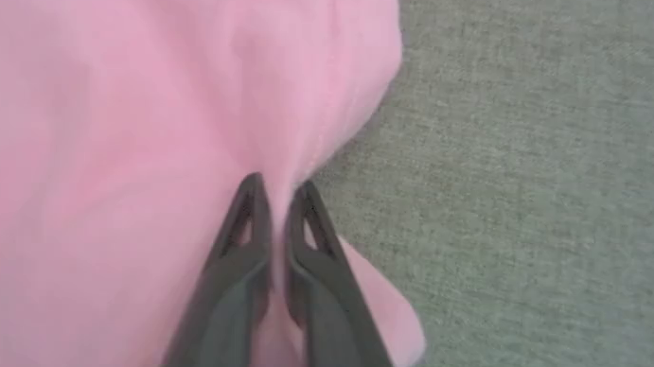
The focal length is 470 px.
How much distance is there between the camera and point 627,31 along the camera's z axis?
132 mm

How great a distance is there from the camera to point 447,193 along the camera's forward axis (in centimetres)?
12.2

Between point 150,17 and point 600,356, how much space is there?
0.454 ft

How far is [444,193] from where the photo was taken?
0.122m

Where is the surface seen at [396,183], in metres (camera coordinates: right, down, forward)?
(0.017, 0.000, 0.123)

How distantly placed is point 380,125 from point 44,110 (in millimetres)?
92

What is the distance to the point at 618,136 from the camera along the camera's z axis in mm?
125

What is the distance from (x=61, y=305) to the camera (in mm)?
105

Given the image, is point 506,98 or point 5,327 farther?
point 506,98

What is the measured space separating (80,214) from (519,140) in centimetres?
11.1

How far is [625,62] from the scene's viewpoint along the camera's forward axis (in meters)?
0.130

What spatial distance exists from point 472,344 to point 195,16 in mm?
106

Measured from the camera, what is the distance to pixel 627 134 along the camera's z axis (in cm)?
12.6

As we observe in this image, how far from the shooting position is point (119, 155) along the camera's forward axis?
11.5 centimetres

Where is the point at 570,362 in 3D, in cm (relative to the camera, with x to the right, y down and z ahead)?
(5.3, 3.9, 11.5)

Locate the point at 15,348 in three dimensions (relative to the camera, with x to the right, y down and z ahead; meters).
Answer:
(-0.074, 0.040, 0.105)

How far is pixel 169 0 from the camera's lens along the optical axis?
0.403ft

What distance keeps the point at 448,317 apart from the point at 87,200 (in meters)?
0.091
